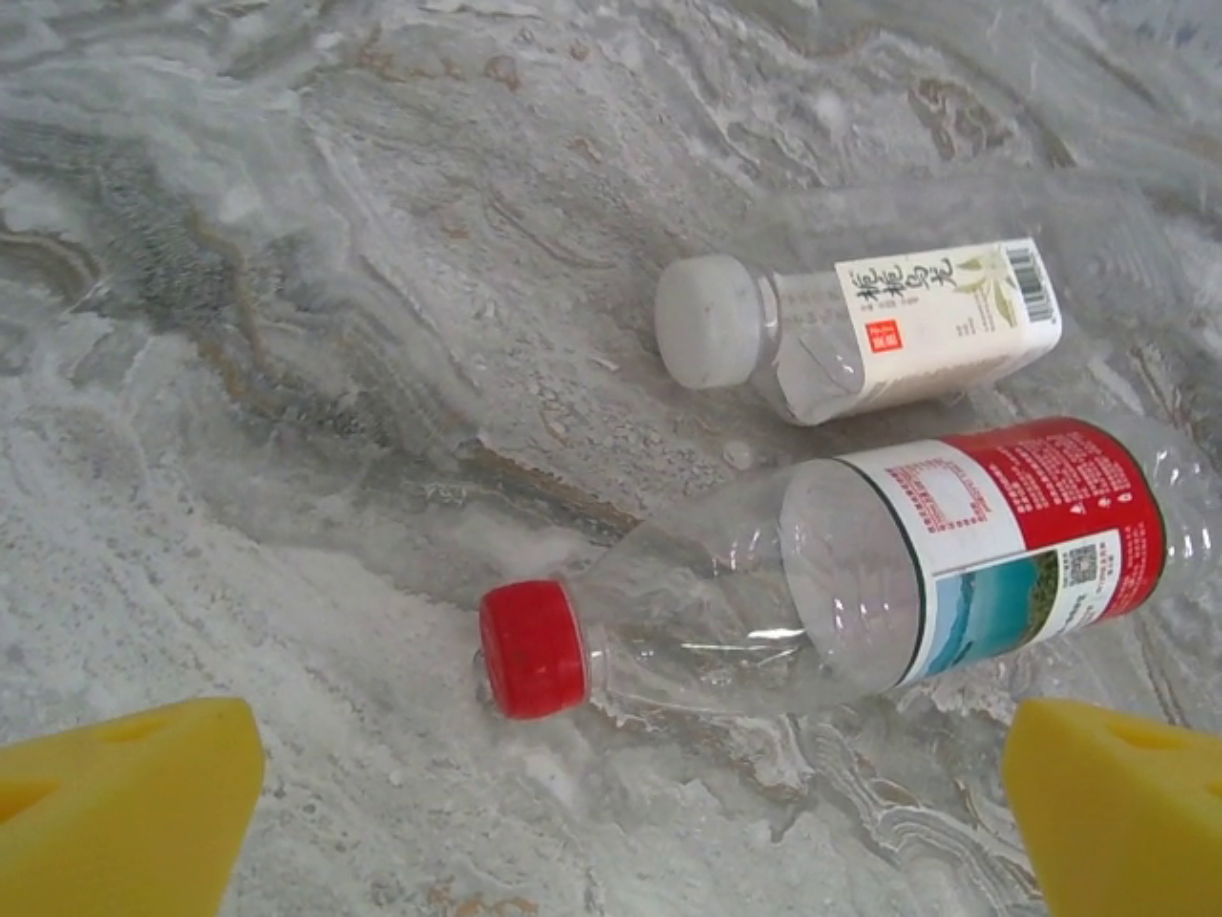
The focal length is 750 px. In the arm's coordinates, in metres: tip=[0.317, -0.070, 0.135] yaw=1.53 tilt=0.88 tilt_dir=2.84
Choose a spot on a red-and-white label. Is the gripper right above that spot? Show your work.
Red-and-white label: at (1033, 520)
Where the gripper would land: (497, 756)
Offset right in the picture ≈ 0.130 m
Offset up in the picture ≈ 0.057 m
Picture right, in the arm's axes = (cos(yaw), sin(yaw)) = (cos(1.53), sin(1.53)) = (0.041, 0.999)
Picture up, in the arm's axes = (-sin(yaw), cos(yaw)) = (-0.999, 0.041)
Move = offset right × picture right + offset up × picture up = 0.130 × (0.041, 0.999) + 0.057 × (-0.999, 0.041) = (-0.052, 0.132) m
New position = tip + move = (0.317, -0.070) + (-0.052, 0.132) = (0.265, 0.062) m
Length of the move = √((-0.052)² + 0.132²) = 0.142 m
Lined up (within 0.02 m)? 0.142 ≥ 0.02, so no
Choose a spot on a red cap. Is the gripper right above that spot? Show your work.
Red cap: at (527, 621)
Where the gripper would land: (497, 756)
Offset right in the picture ≈ -0.001 m
Offset up in the picture ≈ 0.028 m
Picture right, in the arm's axes = (cos(yaw), sin(yaw)) = (cos(1.53), sin(1.53)) = (0.041, 0.999)
Picture up, in the arm's axes = (-sin(yaw), cos(yaw)) = (-0.999, 0.041)
Move = offset right × picture right + offset up × picture up = -0.001 × (0.041, 0.999) + 0.028 × (-0.999, 0.041) = (-0.028, 0.000) m
New position = tip + move = (0.317, -0.070) + (-0.028, 0.000) = (0.289, -0.070) m
Length of the move = √((-0.028)² + 0.000²) = 0.028 m
Lined up (within 0.02 m)? 0.028 ≥ 0.02, so no
